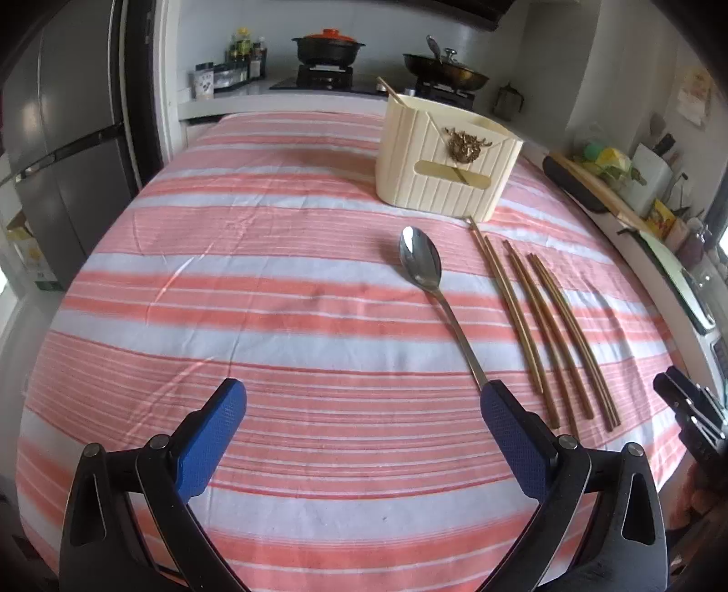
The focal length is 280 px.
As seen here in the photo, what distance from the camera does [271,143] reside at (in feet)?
1.365

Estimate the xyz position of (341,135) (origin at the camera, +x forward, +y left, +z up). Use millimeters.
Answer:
(482, 41, 325)

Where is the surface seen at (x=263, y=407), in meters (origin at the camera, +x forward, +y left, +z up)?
(0.155, 0.059, -0.064)

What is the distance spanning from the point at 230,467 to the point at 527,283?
313 mm

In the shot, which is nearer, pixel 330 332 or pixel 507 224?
pixel 330 332

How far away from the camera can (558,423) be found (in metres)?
0.166

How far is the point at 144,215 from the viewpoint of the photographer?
0.838 feet

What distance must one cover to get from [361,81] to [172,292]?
44.56 inches

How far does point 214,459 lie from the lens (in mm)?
73

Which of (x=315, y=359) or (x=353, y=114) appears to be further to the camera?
(x=353, y=114)

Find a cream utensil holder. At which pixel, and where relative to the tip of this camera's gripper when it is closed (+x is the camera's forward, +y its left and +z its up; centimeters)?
(448, 160), offset (14.3, -9.7, 19.2)

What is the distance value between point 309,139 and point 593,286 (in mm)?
527

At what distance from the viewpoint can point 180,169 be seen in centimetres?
33.6

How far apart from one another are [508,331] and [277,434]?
20.1 centimetres

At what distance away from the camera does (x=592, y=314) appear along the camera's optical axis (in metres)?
0.261

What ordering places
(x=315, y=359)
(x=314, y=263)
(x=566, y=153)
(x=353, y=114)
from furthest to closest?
(x=566, y=153)
(x=353, y=114)
(x=314, y=263)
(x=315, y=359)

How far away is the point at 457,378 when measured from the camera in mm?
188

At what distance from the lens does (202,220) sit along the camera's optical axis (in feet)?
0.851

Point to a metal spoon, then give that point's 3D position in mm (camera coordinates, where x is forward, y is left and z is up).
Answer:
(421, 264), at (243, -53, 32)
